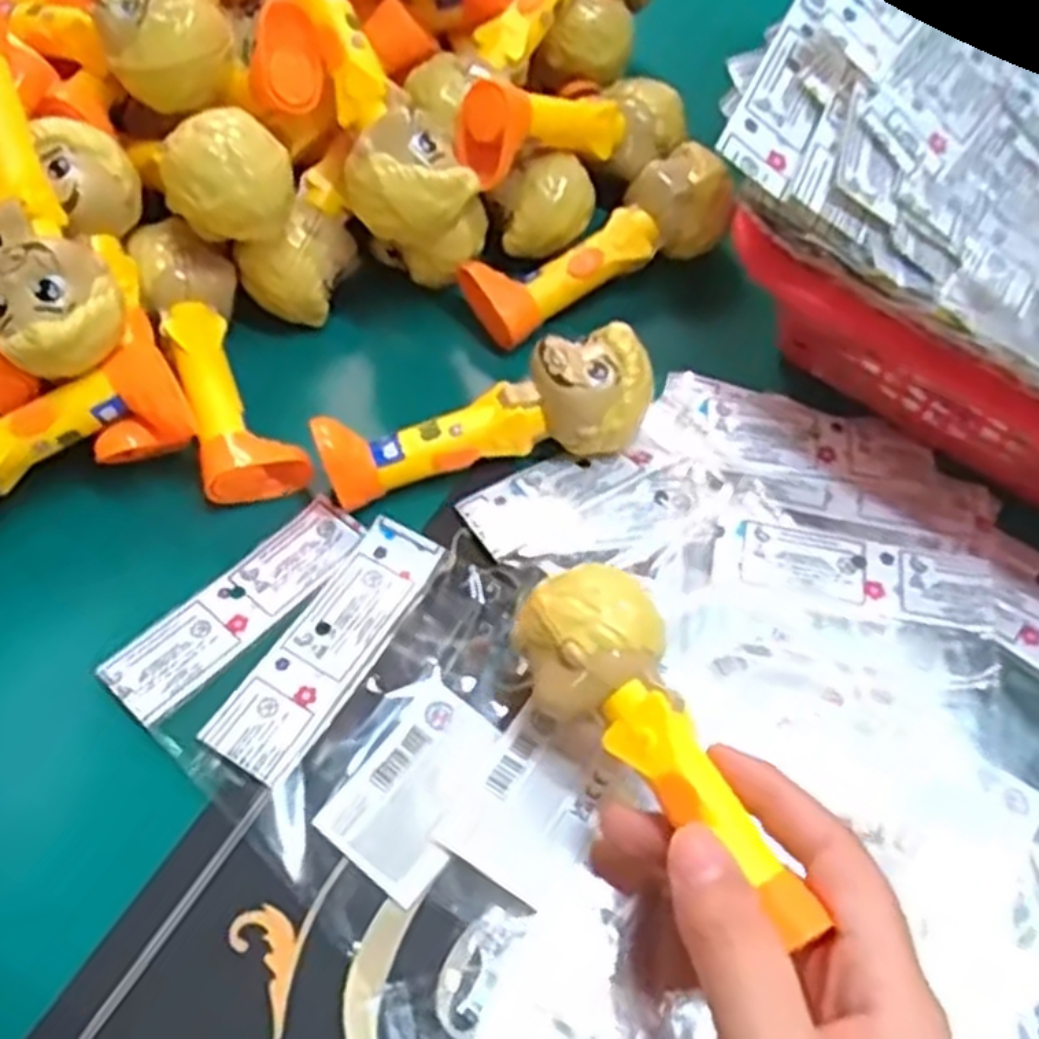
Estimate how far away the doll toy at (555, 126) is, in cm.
40.1
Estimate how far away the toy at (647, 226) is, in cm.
40.2
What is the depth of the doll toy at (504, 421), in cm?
36.1
